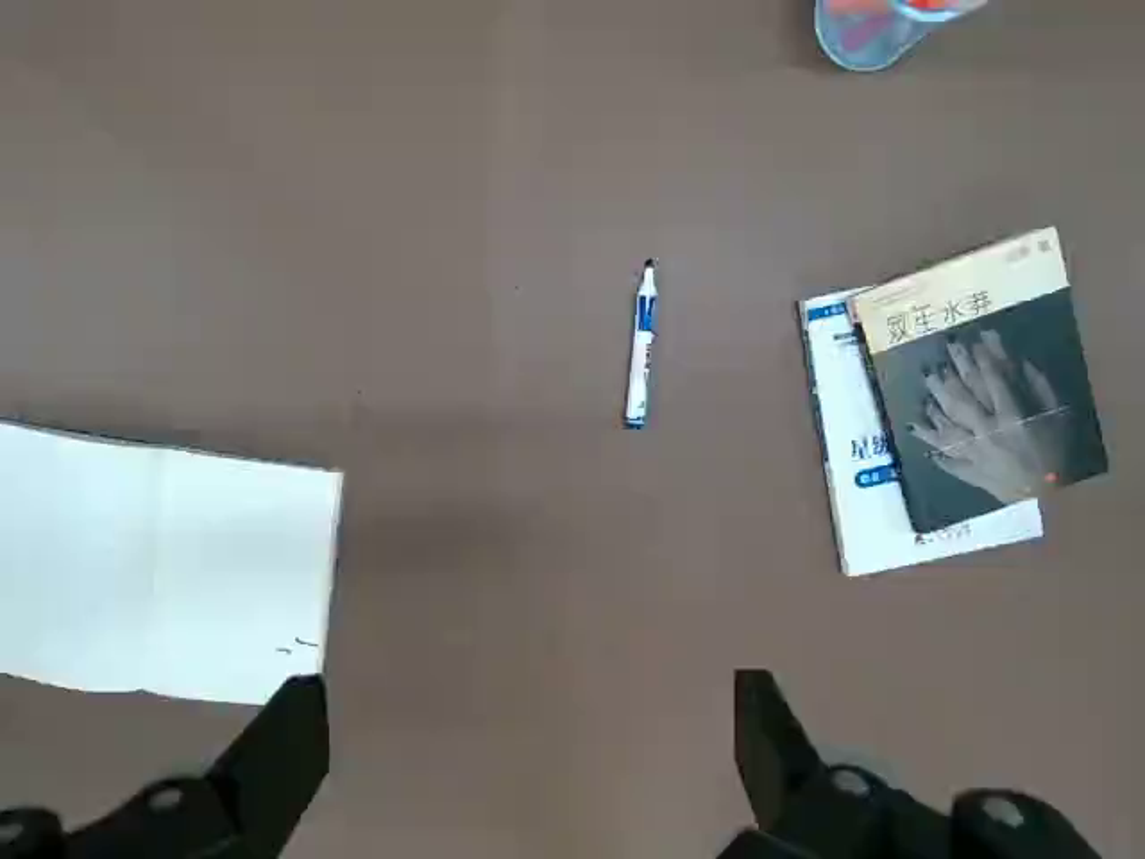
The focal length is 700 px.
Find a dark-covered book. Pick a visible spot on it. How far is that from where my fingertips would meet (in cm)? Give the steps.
Where the fingertips would meet: at (536, 675), depth ≈ 15.6 cm
Dark-covered book: at (972, 339), depth ≈ 55.3 cm
Forward = object depth - fingertip depth = 55.3 - 15.6 = 39.7 cm
Right of the fingertips ≈ 32.8 cm
Down from the fingertips ≈ -13.0 cm
Distance = √(forward² + right² + down²) = √(39.7² + 32.8² + (-13.0)²) = 53.1 cm
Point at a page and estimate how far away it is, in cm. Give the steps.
Position in the image: (244, 528)
Opposite edges: (230, 700), (251, 463)
Apparent span = √((251 - 230)² + (700 - 463)²) = 238 px
True span ≈ 20.5 cm
Distance = focal length × true span / apparent span = 700 × 20.5 / 238 = 60.3 cm
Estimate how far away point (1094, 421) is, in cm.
56.5
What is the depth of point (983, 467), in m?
0.570
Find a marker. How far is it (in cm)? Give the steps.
Position in the image: (646, 296)
Opposite edges: (635, 428), (651, 259)
Apparent span = √((651 - 635)² + (428 - 259)²) = 170 px
True span ≈ 13.7 cm
Distance = focal length × true span / apparent span = 700 × 13.7 / 170 = 56.4 cm
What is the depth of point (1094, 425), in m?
0.565
